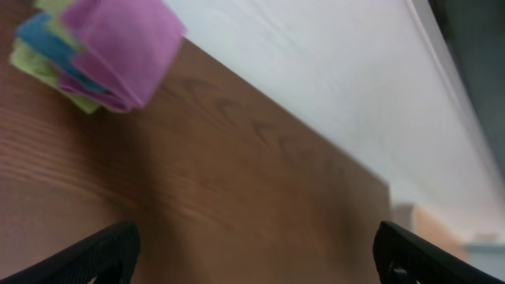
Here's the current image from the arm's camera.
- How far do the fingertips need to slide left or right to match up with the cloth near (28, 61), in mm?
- 293 millimetres to the left
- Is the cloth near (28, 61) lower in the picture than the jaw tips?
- no
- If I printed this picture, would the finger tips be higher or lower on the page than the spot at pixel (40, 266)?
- higher
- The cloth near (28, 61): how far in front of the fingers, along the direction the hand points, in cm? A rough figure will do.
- 27 centimetres
